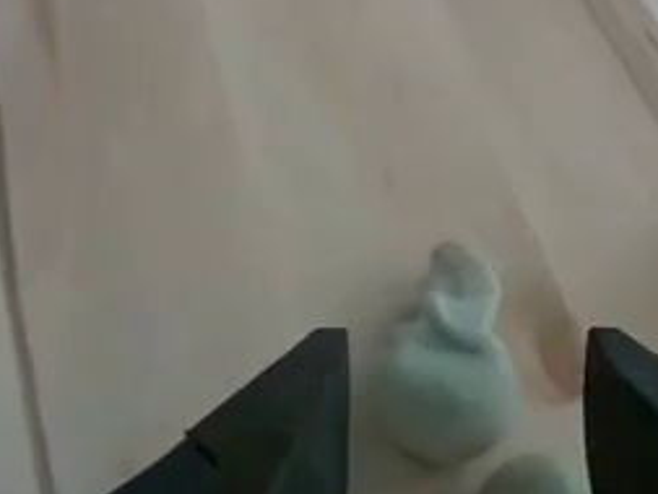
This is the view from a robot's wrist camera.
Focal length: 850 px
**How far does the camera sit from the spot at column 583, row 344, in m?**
0.139m

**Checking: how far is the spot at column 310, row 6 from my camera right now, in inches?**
6.6in

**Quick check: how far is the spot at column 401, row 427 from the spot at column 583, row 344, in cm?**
3.8cm

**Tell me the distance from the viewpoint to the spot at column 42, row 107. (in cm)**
15.3cm

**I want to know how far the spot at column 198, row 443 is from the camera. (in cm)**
7.5cm

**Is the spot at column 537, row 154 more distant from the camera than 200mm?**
No

